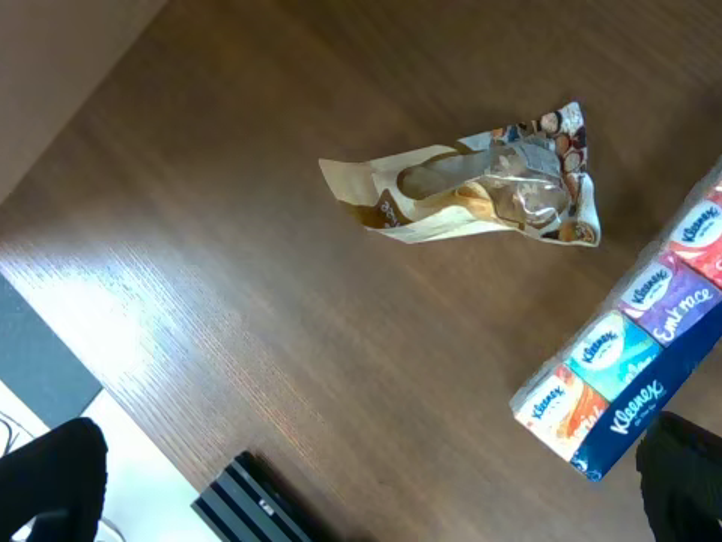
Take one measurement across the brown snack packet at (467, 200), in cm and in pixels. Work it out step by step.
Physical size ≈ 17.4 cm
Endpoints: (364, 224), (587, 173)
Size in pixels = √((587 − 364)² + (224 − 173)²) = 229 px
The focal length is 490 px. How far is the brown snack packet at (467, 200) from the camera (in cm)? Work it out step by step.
Distance = focal length × physical size / size in pixels = 490 × 17.4 / 229 = 37.2 cm
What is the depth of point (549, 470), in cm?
39.8
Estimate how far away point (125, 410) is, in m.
0.458
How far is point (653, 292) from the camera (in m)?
0.339
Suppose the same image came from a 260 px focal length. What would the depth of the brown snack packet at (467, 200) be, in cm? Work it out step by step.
Distance = focal length × physical size / size in pixels = 260 × 17.4 / 229 = 19.8 cm
